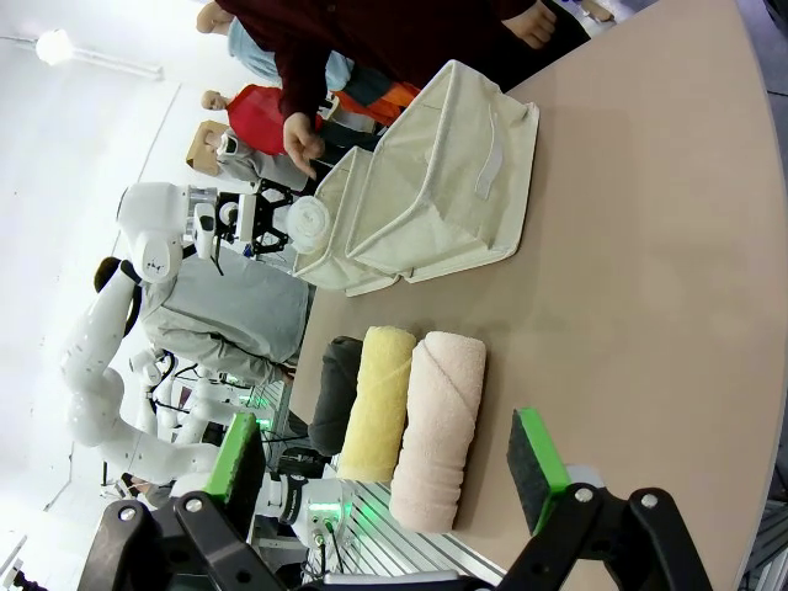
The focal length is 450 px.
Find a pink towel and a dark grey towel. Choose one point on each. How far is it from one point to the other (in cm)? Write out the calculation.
Pink towel: pixel (447, 369), depth ≈ 45.8 cm
Dark grey towel: pixel (342, 353), depth ≈ 74.9 cm
Offset across the image ≈ 14.3 cm
Depth offset = 74.9 − 45.8 = 29.1 cm
Total distance = √(offset across the image² + depth offset²) = √(14.3² + 29.1²) = 32.4 cm
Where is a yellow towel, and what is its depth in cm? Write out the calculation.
Pixel: (371, 450)
Edges: (364, 480), (395, 329)
Size in the image = √((395 − 364)² + (480 − 329)²) = 154 px
Physical size ≈ 21.1 cm
Depth = focal length × physical size ÷ size in the image = 450 × 21.1 ÷ 154 = 61.7 cm
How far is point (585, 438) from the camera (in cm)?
33.8
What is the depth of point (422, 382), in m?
0.471
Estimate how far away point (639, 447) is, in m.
0.289
